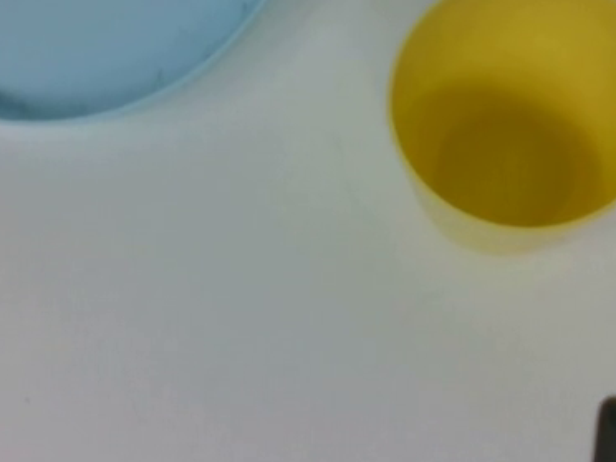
1. the depth at the surface at (x=131, y=406)?
A: 122 mm B: 643 mm C: 370 mm D: 213 mm
C: 370 mm
2. What depth does the camera see the yellow cup near (x=529, y=105) at?
A: 239 mm B: 537 mm C: 359 mm D: 160 mm
C: 359 mm
3. Estimate how far from the lens the surface at (x=163, y=421) is.
A: 220 mm B: 614 mm C: 368 mm
C: 368 mm
4. how far away is the white table near (x=111, y=343) from the camera in this shot
A: 183 mm B: 770 mm C: 1579 mm D: 375 mm
D: 375 mm
5. What depth does the camera see the surface at (x=178, y=27) at?
A: 853 mm B: 396 mm
B: 396 mm
6. Quick one: depth of the surface at (x=530, y=255)?
A: 367 mm B: 207 mm C: 651 mm
A: 367 mm
